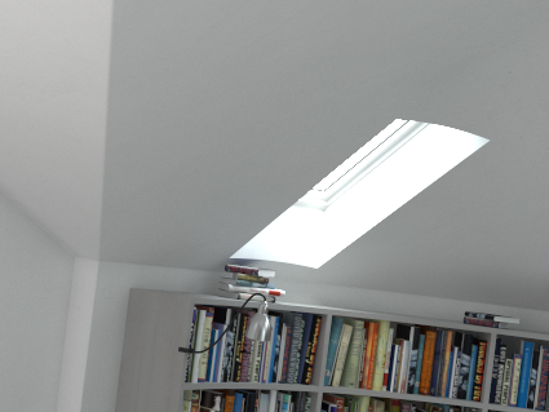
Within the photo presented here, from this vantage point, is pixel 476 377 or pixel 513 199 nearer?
pixel 513 199

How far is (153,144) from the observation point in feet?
13.4

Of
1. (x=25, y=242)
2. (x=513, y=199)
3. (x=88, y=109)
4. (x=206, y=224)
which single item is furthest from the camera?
(x=513, y=199)

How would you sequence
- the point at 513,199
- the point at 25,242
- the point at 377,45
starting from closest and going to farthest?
1. the point at 377,45
2. the point at 25,242
3. the point at 513,199

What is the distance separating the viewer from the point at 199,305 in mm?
5441

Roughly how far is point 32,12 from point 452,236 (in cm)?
319

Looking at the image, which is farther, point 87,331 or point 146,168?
point 87,331

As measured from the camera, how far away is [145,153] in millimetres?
4125

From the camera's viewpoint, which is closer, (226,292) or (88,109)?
(88,109)

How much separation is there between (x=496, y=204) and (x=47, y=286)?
2.21 metres

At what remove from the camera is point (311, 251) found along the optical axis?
6.02 meters

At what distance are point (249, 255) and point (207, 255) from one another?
28 cm

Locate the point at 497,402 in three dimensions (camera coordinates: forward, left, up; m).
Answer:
(6.14, -1.16, -1.03)

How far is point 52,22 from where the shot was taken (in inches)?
128

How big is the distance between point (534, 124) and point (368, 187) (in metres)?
0.96

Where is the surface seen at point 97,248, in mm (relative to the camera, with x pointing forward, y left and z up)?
(4929, 769, -185)

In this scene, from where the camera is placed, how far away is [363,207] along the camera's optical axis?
583 centimetres

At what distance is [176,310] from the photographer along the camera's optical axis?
5.18 m

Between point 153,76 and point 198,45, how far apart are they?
183mm

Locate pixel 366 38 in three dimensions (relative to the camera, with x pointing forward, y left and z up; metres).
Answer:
(3.97, -0.31, 0.57)

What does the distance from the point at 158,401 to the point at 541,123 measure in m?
2.10

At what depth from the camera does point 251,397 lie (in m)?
5.62

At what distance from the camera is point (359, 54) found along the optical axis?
161 inches
